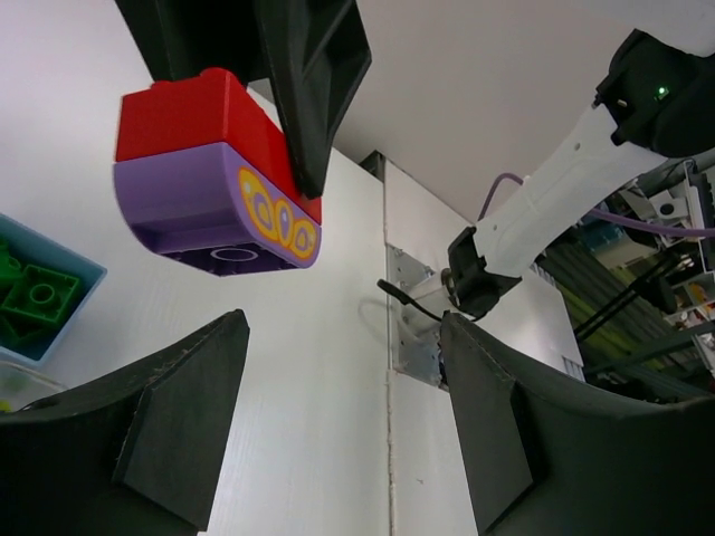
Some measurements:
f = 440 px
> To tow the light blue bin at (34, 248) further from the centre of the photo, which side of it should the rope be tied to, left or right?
left
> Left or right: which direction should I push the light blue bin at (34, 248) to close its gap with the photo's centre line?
right
